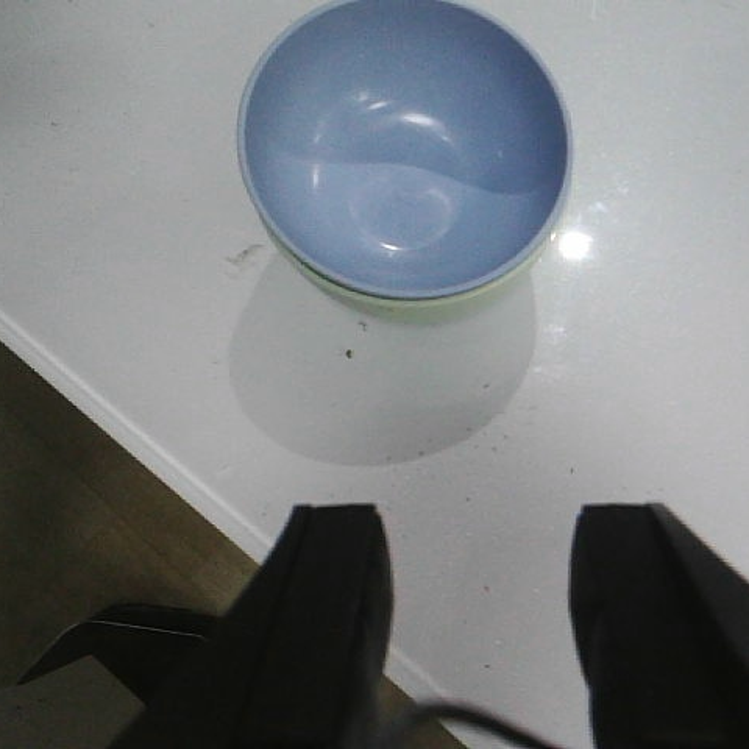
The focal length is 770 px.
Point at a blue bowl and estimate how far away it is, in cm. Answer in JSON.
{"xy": [406, 152], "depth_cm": 36.9}
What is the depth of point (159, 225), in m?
0.38
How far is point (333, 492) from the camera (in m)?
0.33
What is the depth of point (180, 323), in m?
0.36
